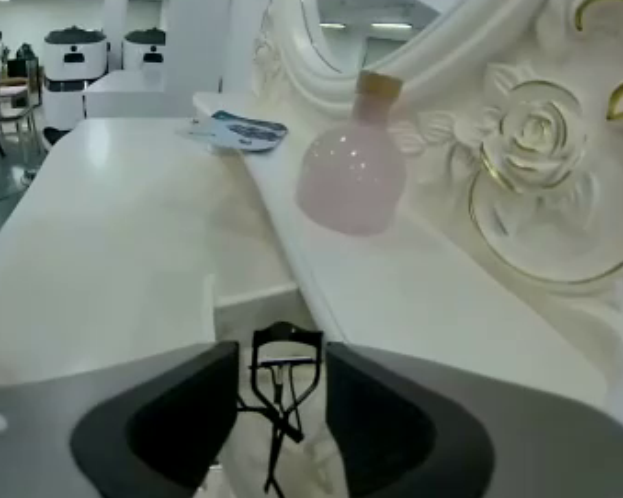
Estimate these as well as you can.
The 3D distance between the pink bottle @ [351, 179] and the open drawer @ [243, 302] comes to 10.3 cm.
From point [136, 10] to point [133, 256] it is 487.6 cm.
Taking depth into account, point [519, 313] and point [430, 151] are 13.8 cm apart.
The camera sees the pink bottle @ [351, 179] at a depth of 17.8 cm.
